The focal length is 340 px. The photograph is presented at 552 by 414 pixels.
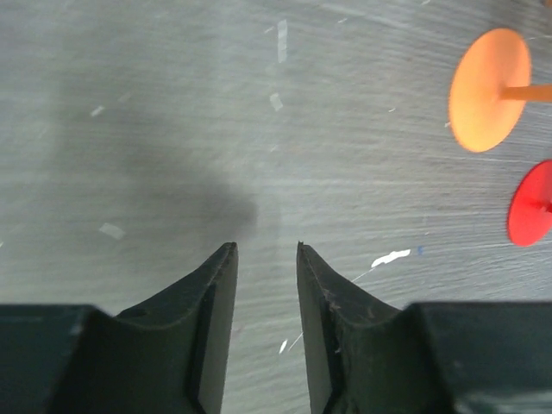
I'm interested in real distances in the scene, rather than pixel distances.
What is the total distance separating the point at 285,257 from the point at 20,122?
13.4 centimetres

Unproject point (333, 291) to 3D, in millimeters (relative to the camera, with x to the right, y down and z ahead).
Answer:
(16, 22, 90)

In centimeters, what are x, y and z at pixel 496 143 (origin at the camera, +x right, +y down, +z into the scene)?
(15.5, -4.7, 23.2)

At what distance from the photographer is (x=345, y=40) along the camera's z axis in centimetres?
16.6

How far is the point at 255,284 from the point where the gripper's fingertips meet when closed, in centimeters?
4.5

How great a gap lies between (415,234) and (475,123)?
8.1 centimetres

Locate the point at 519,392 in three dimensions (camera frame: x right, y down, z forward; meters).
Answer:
(0.022, 0.016, 0.030)

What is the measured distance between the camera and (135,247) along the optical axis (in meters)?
0.154

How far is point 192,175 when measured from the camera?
0.155m

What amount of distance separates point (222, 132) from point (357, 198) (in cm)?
8.9

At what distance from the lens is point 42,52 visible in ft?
0.394

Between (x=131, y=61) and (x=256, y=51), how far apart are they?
0.053 meters

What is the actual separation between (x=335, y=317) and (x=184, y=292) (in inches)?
1.63

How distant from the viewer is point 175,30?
135 millimetres

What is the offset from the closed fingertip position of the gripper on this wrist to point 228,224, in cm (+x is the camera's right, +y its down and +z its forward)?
(-1.9, -1.1, 2.0)

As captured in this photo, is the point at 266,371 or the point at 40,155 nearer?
the point at 40,155

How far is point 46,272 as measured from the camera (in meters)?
0.142

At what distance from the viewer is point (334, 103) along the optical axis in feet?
0.571

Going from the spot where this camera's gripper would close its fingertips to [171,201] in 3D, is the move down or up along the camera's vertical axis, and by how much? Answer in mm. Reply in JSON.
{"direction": "up", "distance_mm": 22}

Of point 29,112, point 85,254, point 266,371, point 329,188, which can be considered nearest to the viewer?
point 29,112

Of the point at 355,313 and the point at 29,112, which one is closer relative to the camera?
the point at 355,313

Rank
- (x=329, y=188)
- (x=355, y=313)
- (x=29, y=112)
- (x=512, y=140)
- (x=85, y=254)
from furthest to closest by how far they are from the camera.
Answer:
(x=512, y=140)
(x=329, y=188)
(x=85, y=254)
(x=29, y=112)
(x=355, y=313)

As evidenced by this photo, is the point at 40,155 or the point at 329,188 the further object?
the point at 329,188

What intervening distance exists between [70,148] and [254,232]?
3.56 inches

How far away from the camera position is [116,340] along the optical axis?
0.039 metres

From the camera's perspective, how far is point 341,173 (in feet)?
0.619

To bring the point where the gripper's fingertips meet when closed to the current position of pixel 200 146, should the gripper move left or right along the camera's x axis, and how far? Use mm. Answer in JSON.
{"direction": "left", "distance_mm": 30}
